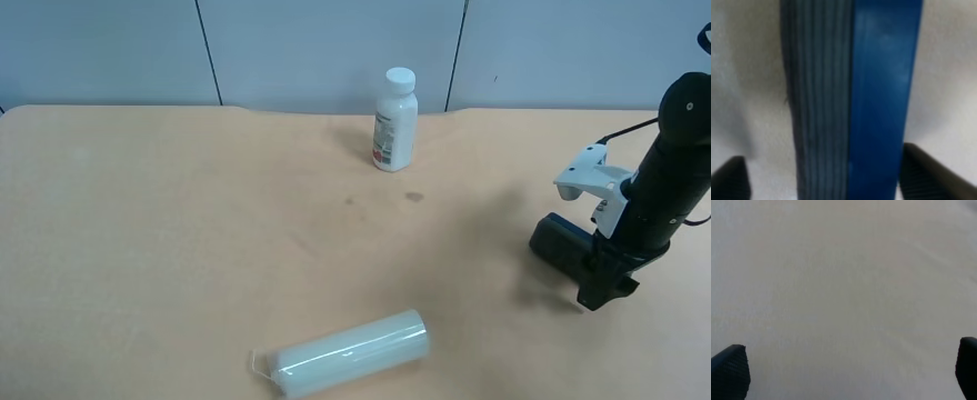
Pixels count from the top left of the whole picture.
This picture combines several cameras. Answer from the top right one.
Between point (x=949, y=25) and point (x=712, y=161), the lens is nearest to point (x=949, y=25).
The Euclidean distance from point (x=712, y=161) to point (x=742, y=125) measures 3cm.
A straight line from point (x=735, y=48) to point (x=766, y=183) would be 7cm long.
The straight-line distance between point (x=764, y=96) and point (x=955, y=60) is 8cm.
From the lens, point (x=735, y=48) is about 10cm away.
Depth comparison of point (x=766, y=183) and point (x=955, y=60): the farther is point (x=766, y=183).
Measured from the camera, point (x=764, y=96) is 11cm away.
